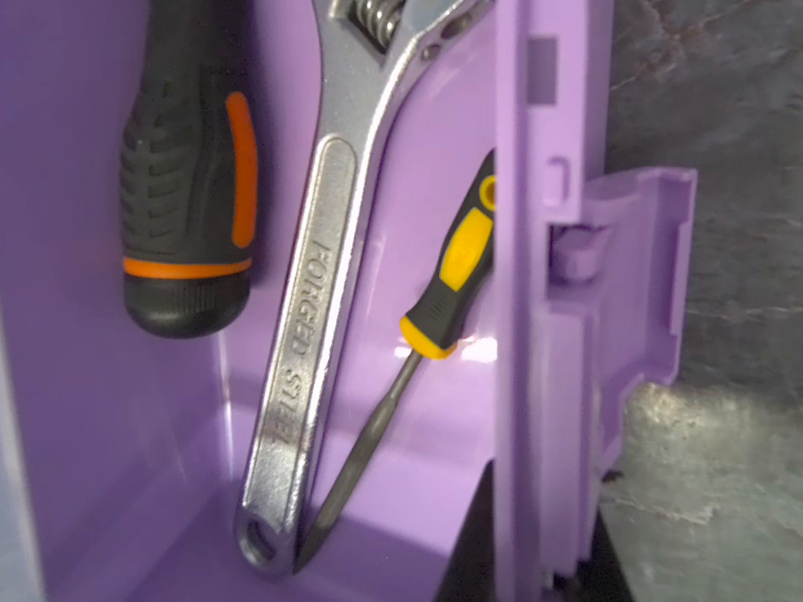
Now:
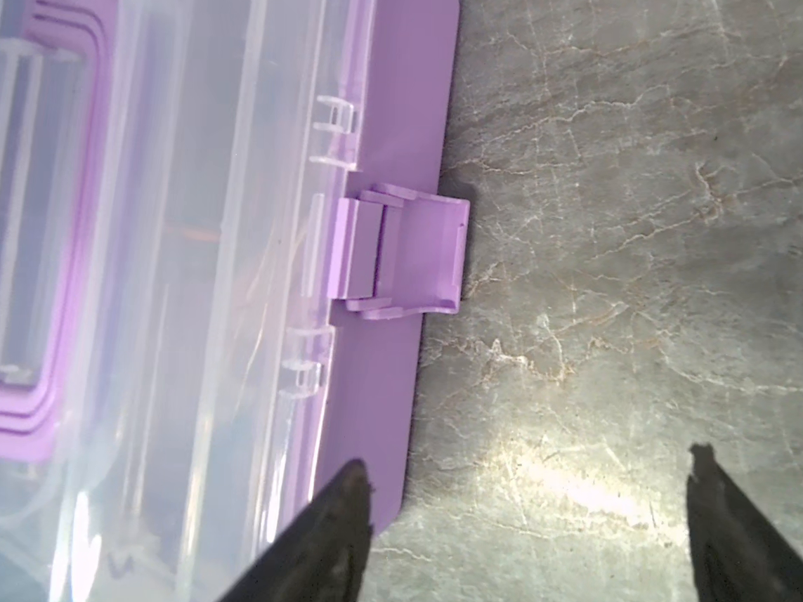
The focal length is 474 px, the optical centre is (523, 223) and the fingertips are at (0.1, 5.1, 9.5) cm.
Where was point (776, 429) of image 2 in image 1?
[774, 366]
